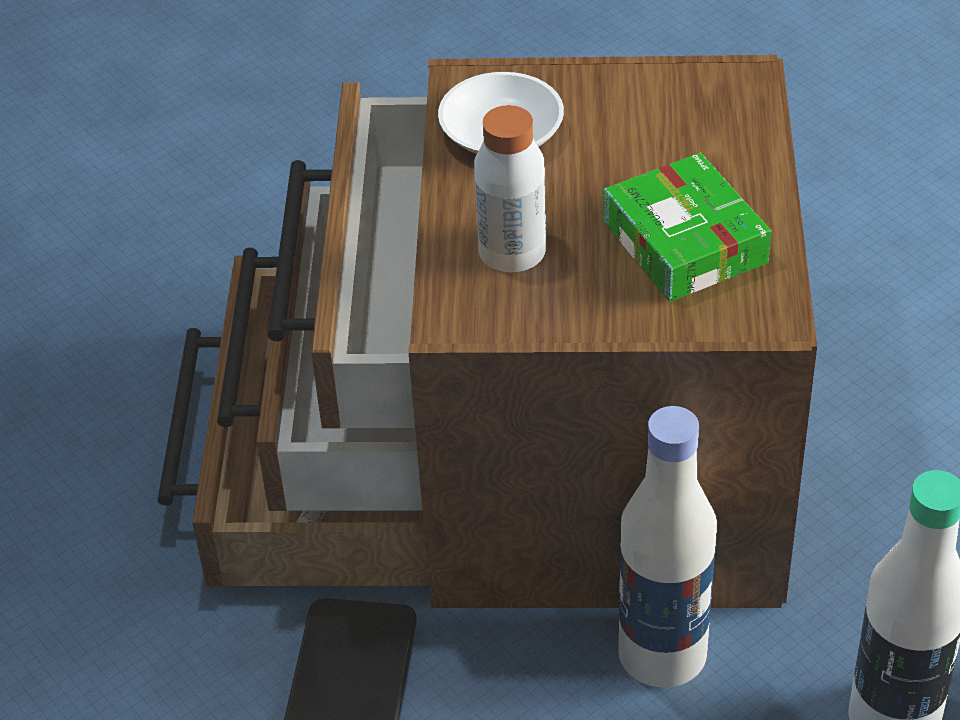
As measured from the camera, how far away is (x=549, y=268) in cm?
127.6

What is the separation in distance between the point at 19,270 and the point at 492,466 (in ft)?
1.789

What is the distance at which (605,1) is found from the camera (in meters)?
1.884

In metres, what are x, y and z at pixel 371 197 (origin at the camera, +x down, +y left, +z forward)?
(-0.114, 0.076, 1.427)

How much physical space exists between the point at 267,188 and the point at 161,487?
37.4cm

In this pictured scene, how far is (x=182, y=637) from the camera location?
140.6 centimetres

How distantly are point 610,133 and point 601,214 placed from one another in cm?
8.0

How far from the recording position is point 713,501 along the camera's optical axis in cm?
132.3

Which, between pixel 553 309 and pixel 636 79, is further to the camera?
pixel 636 79

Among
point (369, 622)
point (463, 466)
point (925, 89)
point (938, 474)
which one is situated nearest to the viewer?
point (938, 474)

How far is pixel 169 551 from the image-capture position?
145.8 cm

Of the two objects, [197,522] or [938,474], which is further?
[197,522]

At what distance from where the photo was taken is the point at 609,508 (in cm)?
133.1

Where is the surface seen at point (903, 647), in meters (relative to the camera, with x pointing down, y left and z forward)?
(0.175, -0.257, 1.240)

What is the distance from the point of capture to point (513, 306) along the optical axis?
1.254 metres

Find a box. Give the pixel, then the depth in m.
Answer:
(686, 226), 1.255 m

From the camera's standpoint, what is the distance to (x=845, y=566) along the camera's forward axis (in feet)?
4.683

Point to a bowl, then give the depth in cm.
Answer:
(495,92), 138.2 cm

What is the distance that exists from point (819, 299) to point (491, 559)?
394 millimetres
